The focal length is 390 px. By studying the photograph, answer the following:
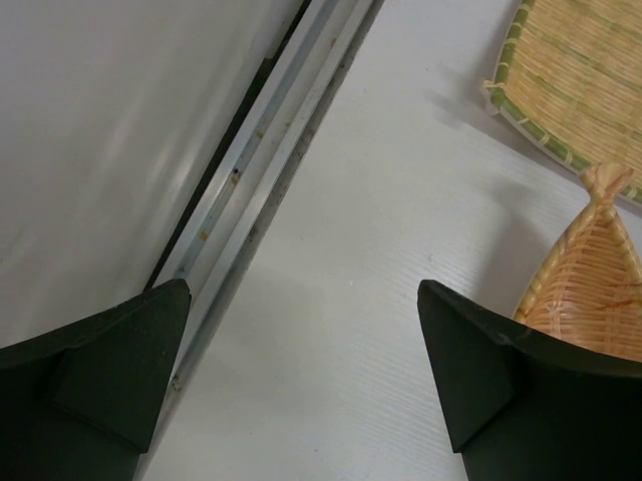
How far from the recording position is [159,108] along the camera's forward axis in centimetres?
28.1

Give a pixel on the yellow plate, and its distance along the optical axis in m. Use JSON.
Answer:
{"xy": [582, 75], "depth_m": 0.265}

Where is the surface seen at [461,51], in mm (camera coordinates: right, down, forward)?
(96, -135, 271)

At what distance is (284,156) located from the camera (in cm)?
27.2

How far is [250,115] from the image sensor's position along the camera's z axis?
30.6 cm

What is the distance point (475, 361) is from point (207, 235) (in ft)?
0.764

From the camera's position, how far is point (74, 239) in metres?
0.261

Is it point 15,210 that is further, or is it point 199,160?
point 199,160

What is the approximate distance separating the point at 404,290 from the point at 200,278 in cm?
14.0

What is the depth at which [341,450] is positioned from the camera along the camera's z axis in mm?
237

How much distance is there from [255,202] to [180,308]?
0.471ft

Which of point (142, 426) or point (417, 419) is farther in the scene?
point (417, 419)

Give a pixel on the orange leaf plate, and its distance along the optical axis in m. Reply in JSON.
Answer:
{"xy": [592, 291], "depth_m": 0.235}

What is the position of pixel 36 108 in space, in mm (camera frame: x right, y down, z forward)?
(-187, -90, 253)

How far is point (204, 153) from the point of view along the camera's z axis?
0.306m

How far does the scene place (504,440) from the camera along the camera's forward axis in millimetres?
83

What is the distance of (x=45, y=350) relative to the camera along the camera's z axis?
7.9 cm

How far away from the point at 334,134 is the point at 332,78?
0.052m

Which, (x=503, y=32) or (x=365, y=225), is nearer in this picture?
(x=365, y=225)
